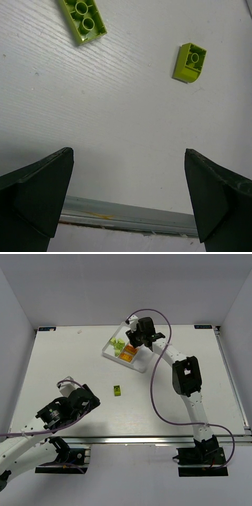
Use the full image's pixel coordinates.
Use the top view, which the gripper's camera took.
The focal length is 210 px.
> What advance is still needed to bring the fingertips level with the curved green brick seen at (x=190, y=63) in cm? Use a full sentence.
Along the gripper's pointing direction, the curved green brick seen at (x=190, y=63) lies ahead of the fingertips by 17.8 cm.
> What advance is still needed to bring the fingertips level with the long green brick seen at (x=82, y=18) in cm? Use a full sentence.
Along the gripper's pointing direction, the long green brick seen at (x=82, y=18) lies ahead of the fingertips by 15.8 cm.
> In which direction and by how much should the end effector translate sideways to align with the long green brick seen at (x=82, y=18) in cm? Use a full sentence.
Measured left/right from the fingertips, the long green brick seen at (x=82, y=18) sits 5.5 cm to the left.
